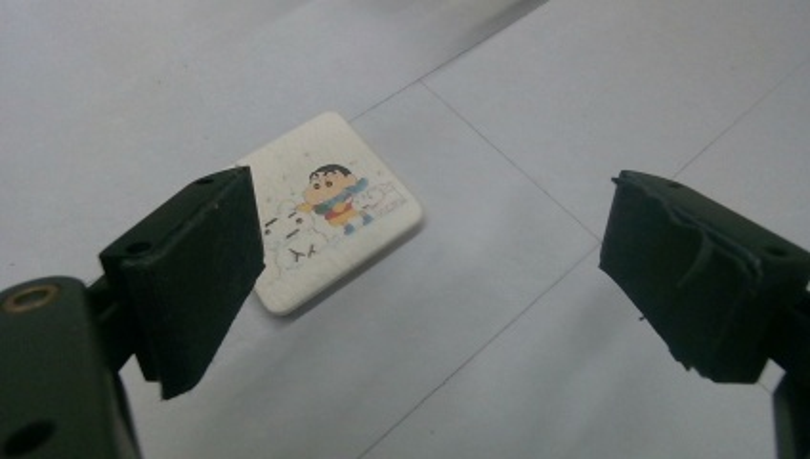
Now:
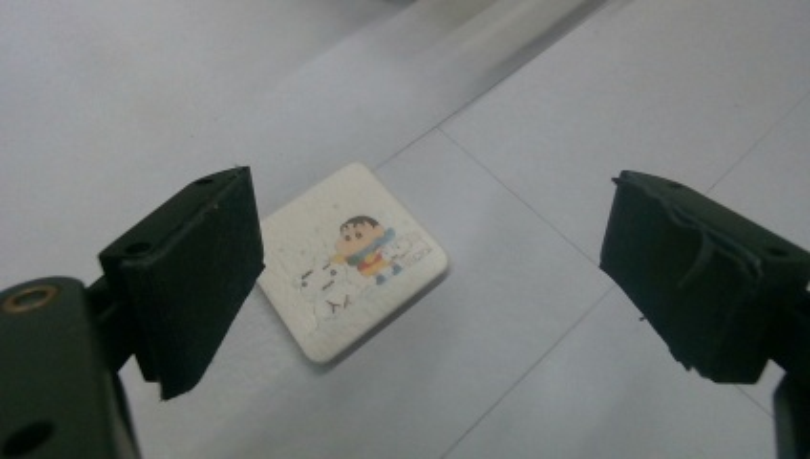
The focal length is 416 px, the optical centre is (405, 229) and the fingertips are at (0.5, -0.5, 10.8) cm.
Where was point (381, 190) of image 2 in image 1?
[355, 140]
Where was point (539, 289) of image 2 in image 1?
[519, 246]
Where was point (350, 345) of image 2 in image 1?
[313, 296]
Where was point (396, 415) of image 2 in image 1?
[359, 371]
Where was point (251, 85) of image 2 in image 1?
[226, 32]
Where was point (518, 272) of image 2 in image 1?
[497, 228]
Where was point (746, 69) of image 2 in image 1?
[745, 33]
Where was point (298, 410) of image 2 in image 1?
[254, 362]
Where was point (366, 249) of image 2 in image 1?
[335, 198]
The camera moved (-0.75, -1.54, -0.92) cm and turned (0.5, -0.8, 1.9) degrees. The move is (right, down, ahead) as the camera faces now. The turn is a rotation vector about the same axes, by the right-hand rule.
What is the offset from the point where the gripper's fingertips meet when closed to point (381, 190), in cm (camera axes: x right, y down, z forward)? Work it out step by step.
Same point in image 1: (355, 140)
Lens distortion: small
Corrected for the turn = (355, 140) rotated by (-0.5, 0.8, -1.9) degrees = (358, 146)
Shift in y = 146 − 190 = -44 px
Pixels from centre = 146 − 229 = -83 px
Depth = (focal length × move down − pixels from centre × move ahead) / shift = (416 × (-1.54) − (-83) × (-0.92)) / (-44) = (-640.64 − 76.36) / (-44) = -717 / (-44) = 16.3 cm
Right of the camera = (x − centre x) × depth / focal length = (381 − 405) × 16.3 / 416 = -0.9 cm
Down from the camera = (y − centre y) × depth / focal length = (190 − 229) × 16.3 / 416 = -1.5 cm
Offset = (right, down, depth) − fingertips = (-0.9, -1.5, 16.3) − (0.5, -0.5, 10.8) = (-1.4, -1.0, 5.5) cm
Is that point where the fingertips would close? no
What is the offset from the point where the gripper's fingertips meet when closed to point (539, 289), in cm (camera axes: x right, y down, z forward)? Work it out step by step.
Same point in image 1: (519, 246)
Lens distortion: small
Corrected for the turn = (519, 246) rotated by (-0.5, 0.8, -1.9) degrees = (526, 246)
Shift in y = 246 − 289 = -43 px
Pixels from centre = 246 − 229 = 17 px
Depth = (focal length × move down − pixels from centre × move ahead) / shift = (416 × (-1.54) − 17 × (-0.92)) / (-43) = (-640.64 − (-15.64)) / (-43) = -625 / (-43) = 14.5 cm
Right of the camera = (x − centre x) × depth / focal length = (539 − 405) × 14.5 / 416 = 4.7 cm
Down from the camera = (y − centre y) × depth / focal length = (289 − 229) × 14.5 / 416 = 2.1 cm
Offset = (right, down, depth) − fingertips = (4.7, 2.1, 14.5) − (0.5, -0.5, 10.8) = (4.2, 2.6, 3.7) cm
Is that point where the fingertips would close? no
